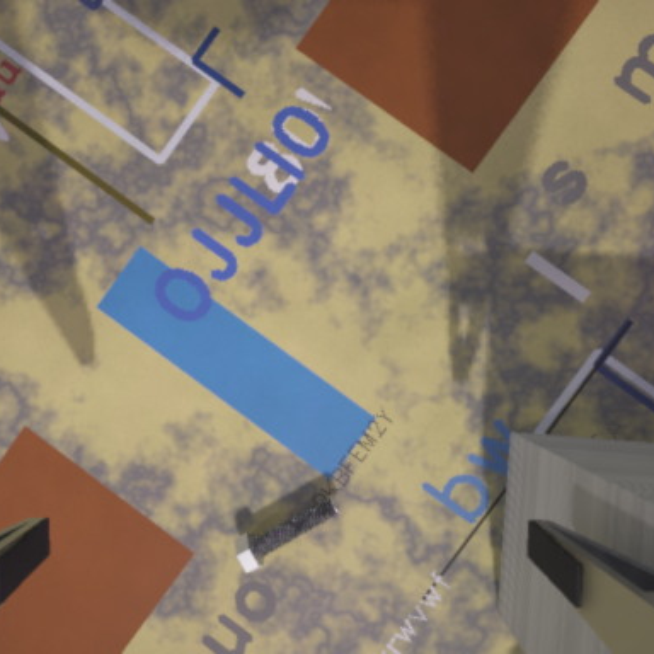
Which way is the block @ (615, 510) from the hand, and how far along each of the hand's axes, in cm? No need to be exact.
Right by 6 centimetres, then up by 1 centimetre, then back by 1 centimetre.
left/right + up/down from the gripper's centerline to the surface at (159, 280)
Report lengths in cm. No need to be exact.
Left by 4 centimetres, then up by 6 centimetres.
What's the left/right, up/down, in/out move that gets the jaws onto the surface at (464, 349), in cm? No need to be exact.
Right by 5 centimetres, then up by 4 centimetres, then forward by 4 centimetres.
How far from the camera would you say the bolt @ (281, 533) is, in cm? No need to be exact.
12 centimetres.
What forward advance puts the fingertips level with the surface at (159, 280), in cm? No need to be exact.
4 centimetres.
